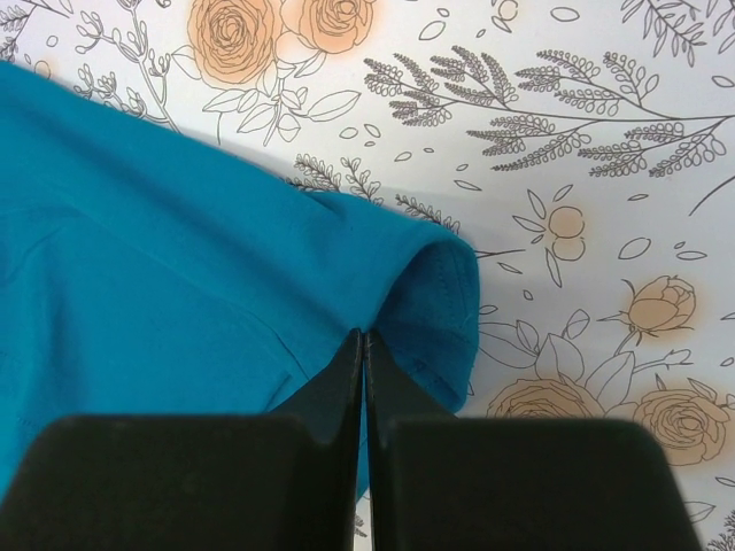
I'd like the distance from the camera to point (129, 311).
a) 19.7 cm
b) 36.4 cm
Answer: a
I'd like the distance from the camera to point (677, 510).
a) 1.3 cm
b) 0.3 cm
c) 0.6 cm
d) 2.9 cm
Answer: d
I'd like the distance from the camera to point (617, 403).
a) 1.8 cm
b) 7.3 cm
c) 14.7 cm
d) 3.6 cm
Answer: c
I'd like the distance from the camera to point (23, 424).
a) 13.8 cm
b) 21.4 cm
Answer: b
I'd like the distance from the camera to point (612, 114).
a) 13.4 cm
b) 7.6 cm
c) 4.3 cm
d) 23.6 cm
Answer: a
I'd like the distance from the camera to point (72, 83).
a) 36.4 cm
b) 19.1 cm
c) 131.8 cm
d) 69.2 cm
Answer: b
